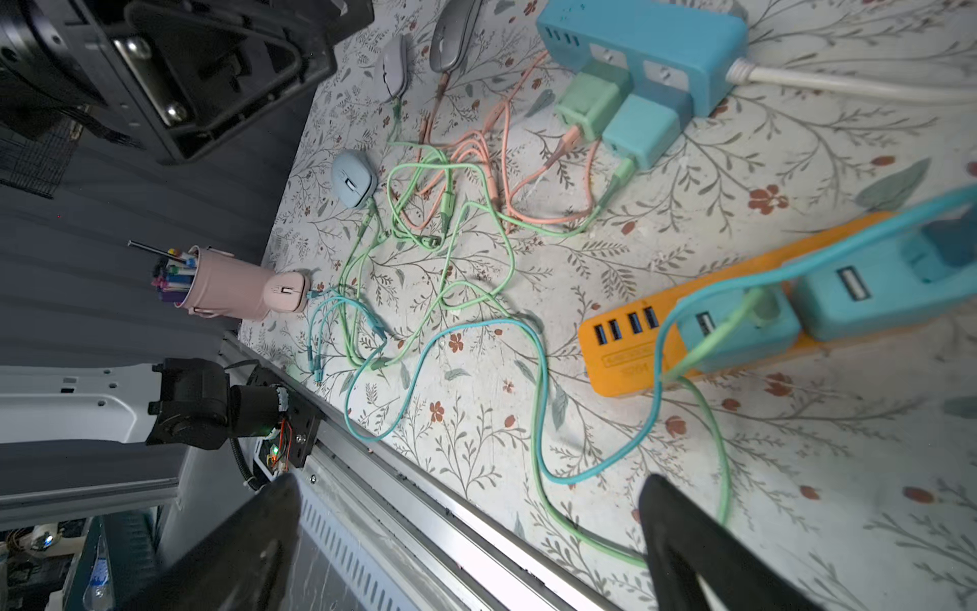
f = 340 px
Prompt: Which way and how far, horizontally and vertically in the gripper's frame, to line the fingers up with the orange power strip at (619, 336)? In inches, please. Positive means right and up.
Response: [+3.6, -1.1]

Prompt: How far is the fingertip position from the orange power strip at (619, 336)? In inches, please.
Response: 6.1

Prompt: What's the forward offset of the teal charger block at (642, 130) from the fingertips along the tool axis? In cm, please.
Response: 20.0

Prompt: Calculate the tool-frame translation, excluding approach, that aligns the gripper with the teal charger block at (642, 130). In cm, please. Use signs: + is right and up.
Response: [+11.6, +8.0]

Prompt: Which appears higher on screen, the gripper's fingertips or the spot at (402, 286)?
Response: the spot at (402, 286)

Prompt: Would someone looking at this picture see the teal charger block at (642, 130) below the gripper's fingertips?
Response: no

